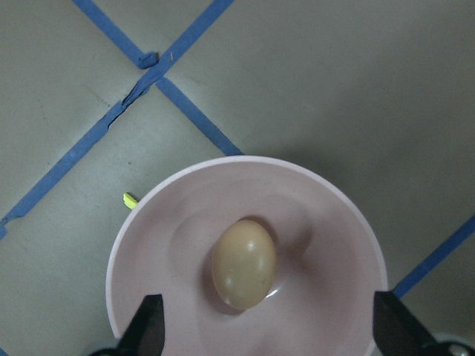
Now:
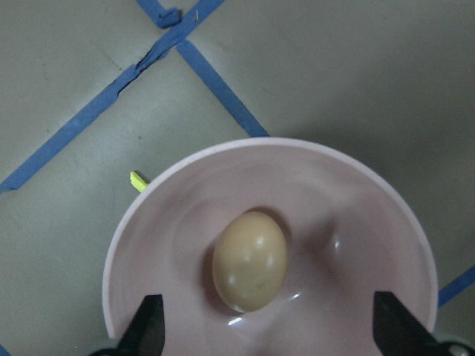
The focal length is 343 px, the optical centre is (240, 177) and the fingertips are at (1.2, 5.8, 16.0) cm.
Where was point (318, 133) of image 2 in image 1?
[286, 152]
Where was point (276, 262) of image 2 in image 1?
[266, 264]
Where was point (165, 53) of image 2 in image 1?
[147, 90]
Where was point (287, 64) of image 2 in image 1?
[252, 91]
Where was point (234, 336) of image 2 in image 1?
[231, 332]
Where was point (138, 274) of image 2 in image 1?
[138, 281]
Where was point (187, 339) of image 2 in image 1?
[186, 338]
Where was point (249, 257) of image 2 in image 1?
[242, 261]
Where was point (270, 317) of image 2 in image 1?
[263, 313]
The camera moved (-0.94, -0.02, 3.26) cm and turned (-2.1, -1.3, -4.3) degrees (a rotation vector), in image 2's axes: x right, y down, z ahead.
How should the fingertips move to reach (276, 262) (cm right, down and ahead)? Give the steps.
Match in image 1: (266, 264)
Lens distortion: small
Without the rotation = (266, 264) rotated by (2.1, 1.3, 4.3) degrees = (267, 253)
Parallax in x = 267 - 276 = -9 px, too small to triangulate
Depth by eye ≈ 19.0 cm
Right of the camera = (x - centre x) × depth / focal length = (276 - 240) × 19.0 / 343 = 2.0 cm
Down from the camera = (y - centre y) × depth / focal length = (262 - 177) × 19.0 / 343 = 4.7 cm
From the fingertips = (right, down, depth) - fingertips = (2.0, 4.7, 19.0) - (1.2, 5.8, 16.0) = (0.8, -1.1, 3.0) cm
Would closing now pinch that exact spot? no
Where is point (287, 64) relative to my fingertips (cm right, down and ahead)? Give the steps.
Match in image 1: (252, 91)
Lens distortion: small
Without the rotation = (252, 91) rotated by (2.1, 1.3, 4.3) degrees = (267, 79)
Parallax in x = 267 - 287 = -20 px
Pixels from centre = 267 - 240 = 27 px
Depth = (focal length × move right - pixels from centre × move ahead) / parallax = (343 × (-0.94) - 27 × 3.26) / (-20) = (-322.42 - 88.02) / (-20) = -410.44 / (-20) = 20.5 cm
Right of the camera = (x - centre x) × depth / focal length = (287 - 240) × 20.5 / 343 = 2.8 cm
Down from the camera = (y - centre y) × depth / focal length = (64 - 177) × 20.5 / 343 = -6.8 cm
From the fingertips = (right, down, depth) - fingertips = (2.8, -6.8, 20.5) - (1.2, 5.8, 16.0) = (1.6, -12.6, 4.5) cm
Would closing now pinch that exact spot? no
